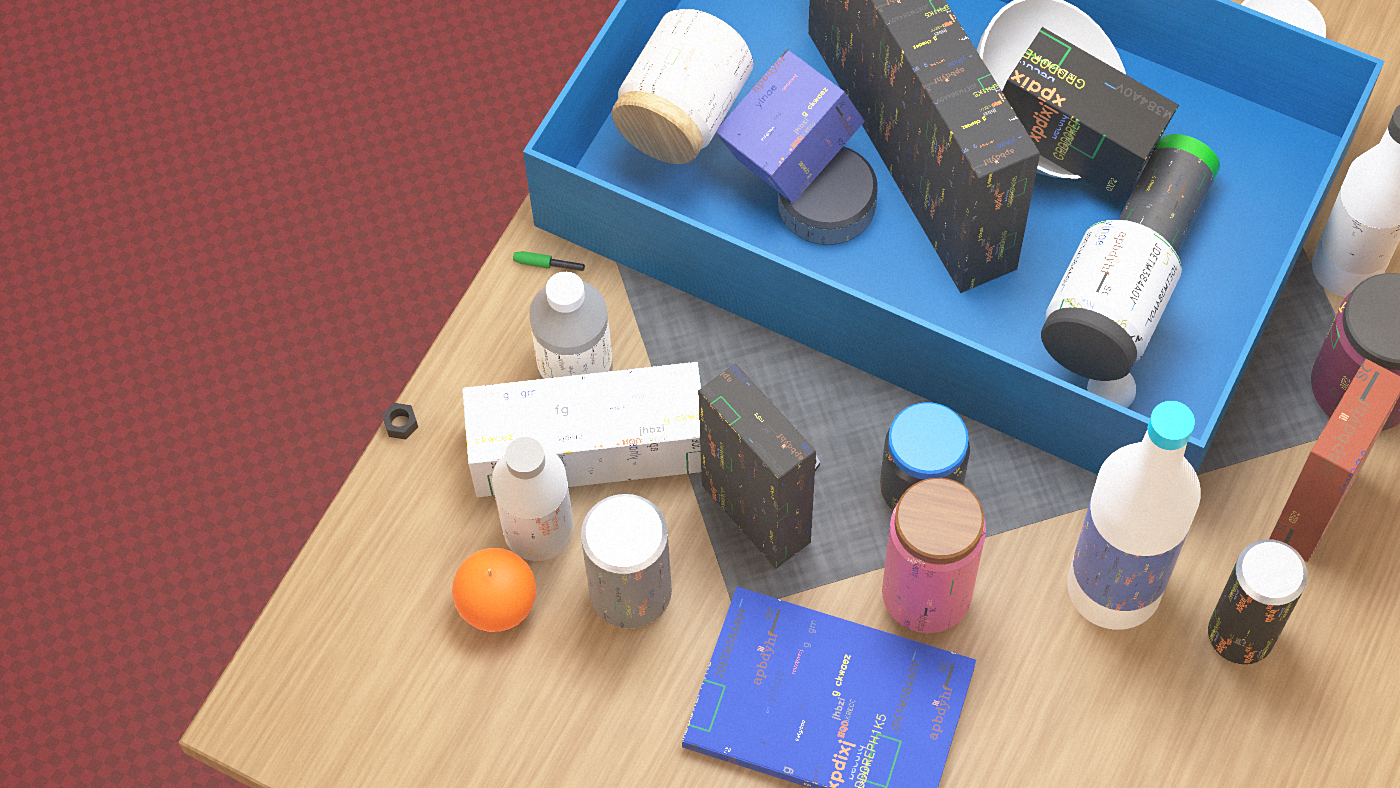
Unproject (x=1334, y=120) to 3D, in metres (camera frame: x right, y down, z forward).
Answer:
(0.552, -0.238, 2.136)

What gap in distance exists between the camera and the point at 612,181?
2144 mm

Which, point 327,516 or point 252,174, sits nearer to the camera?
point 327,516

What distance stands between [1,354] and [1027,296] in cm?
136.2

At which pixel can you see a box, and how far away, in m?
(935, 126), 1.972 m

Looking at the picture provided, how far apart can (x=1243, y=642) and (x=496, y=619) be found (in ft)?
1.898

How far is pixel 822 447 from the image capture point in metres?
2.027

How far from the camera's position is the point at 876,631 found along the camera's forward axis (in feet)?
6.356

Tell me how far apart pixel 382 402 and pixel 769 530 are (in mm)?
1021

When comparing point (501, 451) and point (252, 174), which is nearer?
point (501, 451)

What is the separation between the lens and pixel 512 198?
2.972 meters

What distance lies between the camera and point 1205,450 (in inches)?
77.18

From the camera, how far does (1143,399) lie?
2040mm

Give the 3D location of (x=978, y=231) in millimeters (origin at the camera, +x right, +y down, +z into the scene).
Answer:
(227, -132, 2001)

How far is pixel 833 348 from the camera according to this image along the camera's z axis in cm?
205.0

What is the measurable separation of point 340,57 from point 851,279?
1.177m

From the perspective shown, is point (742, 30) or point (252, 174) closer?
point (742, 30)

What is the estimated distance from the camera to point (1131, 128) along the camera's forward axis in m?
2.035
